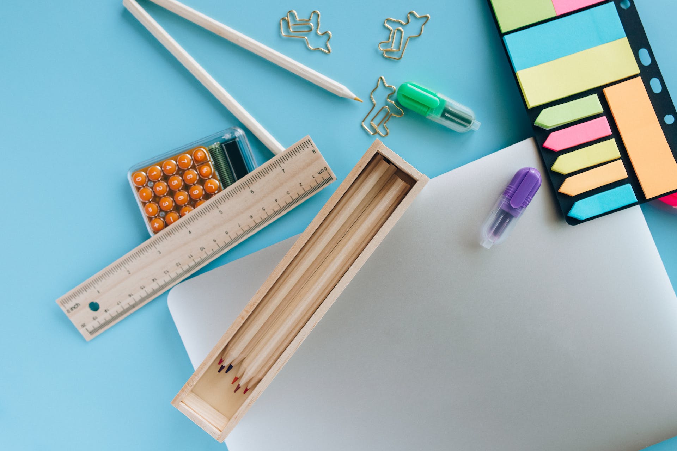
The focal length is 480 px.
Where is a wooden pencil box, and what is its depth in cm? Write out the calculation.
Position in the image: (217, 384)
Edges: (196, 423), (401, 159)
Span in pixels = sqrt((401 - 196)**2 + (423 - 159)**2) = 334 px
Actual span ~ 18.5 cm
Distance = focal length * actual span / span in pixels = 480 * 18.5 / 334 = 26.6 cm
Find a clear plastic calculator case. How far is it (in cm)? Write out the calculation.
Position in the image: (189, 175)
Edges: (138, 204), (248, 143)
Span in pixels = sqrt((248 - 138)**2 + (204 - 143)**2) = 126 px
Actual span ~ 8.9 cm
Distance = focal length * actual span / span in pixels = 480 * 8.9 / 126 = 33.9 cm
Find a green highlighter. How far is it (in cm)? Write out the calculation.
Position in the image: (437, 107)
Edges: (397, 88), (479, 127)
Span in pixels = sqrt((479 - 397)**2 + (127 - 88)**2) = 91 px
Actual span ~ 6.3 cm
Distance = focal length * actual span / span in pixels = 480 * 6.3 / 91 = 33.2 cm
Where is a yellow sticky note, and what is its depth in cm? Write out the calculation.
Position in the image: (578, 73)
Edges: (523, 89), (634, 55)
Span in pixels = sqrt((634 - 523)**2 + (89 - 55)**2) = 116 px
Actual span ~ 7.7 cm
Distance = focal length * actual span / span in pixels = 480 * 7.7 / 116 = 31.9 cm
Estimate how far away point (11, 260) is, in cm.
36.4
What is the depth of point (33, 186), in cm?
36.1
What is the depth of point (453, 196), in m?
0.32
